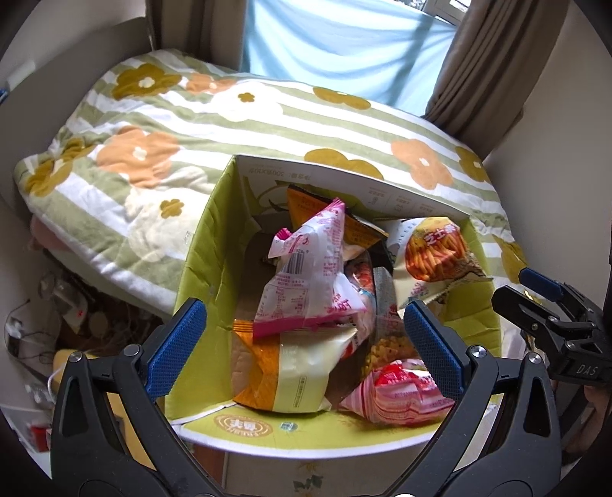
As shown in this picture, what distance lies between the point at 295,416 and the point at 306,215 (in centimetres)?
20.3

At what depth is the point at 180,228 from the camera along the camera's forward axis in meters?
0.492

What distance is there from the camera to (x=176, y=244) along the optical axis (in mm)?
474

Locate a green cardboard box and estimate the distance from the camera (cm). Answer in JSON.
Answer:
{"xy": [199, 268], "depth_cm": 17.7}

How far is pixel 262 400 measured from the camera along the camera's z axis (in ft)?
0.565

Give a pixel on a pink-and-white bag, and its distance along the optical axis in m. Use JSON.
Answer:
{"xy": [310, 275], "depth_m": 0.177}

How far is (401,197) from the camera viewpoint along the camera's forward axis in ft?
0.847

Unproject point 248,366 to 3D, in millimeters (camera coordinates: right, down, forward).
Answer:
(-65, 149, 229)

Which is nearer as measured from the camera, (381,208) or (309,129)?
(381,208)

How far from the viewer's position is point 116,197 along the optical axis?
0.445 m

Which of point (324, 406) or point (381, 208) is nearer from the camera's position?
point (324, 406)

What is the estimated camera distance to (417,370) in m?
0.160

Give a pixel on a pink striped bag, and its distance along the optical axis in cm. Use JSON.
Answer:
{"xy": [398, 394], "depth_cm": 14.3}

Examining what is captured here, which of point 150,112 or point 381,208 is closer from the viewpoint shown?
point 381,208

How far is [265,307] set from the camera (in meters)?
0.172

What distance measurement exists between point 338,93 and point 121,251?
105.4 cm

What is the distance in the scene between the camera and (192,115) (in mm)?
699

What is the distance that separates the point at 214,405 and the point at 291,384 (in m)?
0.080

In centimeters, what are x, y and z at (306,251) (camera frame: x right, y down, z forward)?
(0.1, 1.2, 17.6)

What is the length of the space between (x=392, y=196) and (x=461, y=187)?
0.818 m
